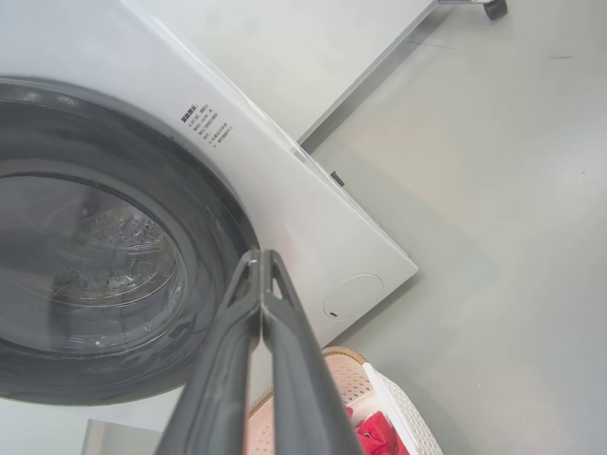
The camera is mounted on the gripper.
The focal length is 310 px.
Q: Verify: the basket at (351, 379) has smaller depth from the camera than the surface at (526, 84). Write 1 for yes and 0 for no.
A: 1
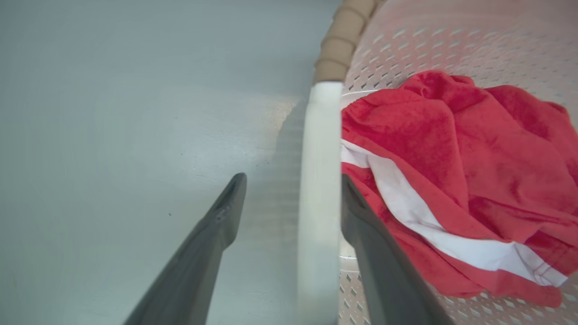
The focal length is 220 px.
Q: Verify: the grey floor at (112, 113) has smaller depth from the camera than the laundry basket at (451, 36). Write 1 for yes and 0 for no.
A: 0
